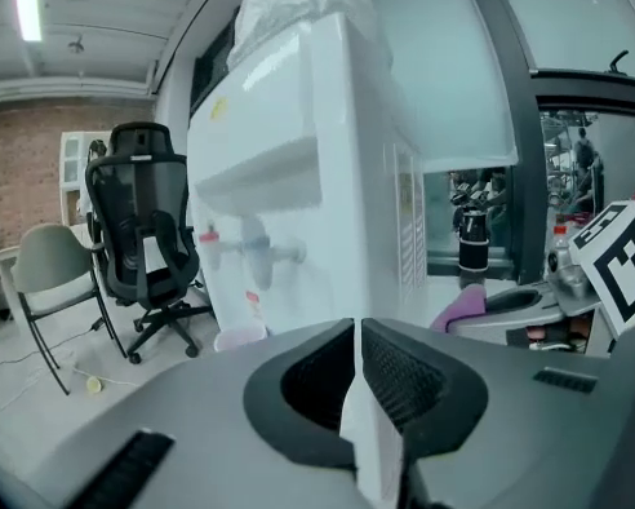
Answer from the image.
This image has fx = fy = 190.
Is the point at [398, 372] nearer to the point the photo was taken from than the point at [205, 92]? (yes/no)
yes
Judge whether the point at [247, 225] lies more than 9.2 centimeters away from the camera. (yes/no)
yes
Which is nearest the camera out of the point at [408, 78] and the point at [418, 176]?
point at [418, 176]
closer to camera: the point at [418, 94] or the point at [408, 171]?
point at [408, 171]
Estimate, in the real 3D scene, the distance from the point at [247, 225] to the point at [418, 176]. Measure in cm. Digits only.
25.2
